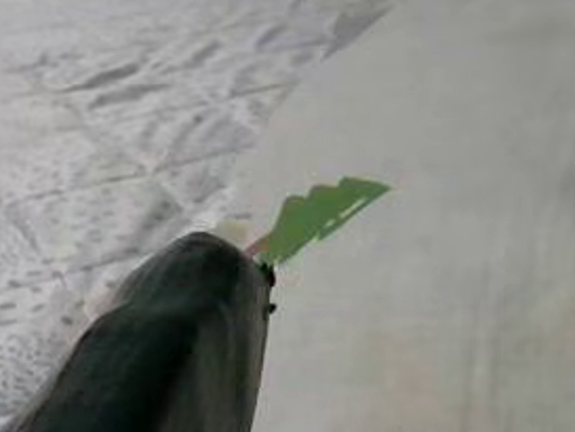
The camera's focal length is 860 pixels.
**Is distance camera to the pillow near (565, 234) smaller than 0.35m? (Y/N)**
Y

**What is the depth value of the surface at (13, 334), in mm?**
That's 450mm.

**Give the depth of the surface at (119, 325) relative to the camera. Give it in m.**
0.077m from the camera.

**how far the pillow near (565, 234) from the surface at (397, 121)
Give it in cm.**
Around 8.2cm, point to point.

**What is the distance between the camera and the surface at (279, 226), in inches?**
10.5in.

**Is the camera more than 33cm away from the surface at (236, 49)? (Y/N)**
Y

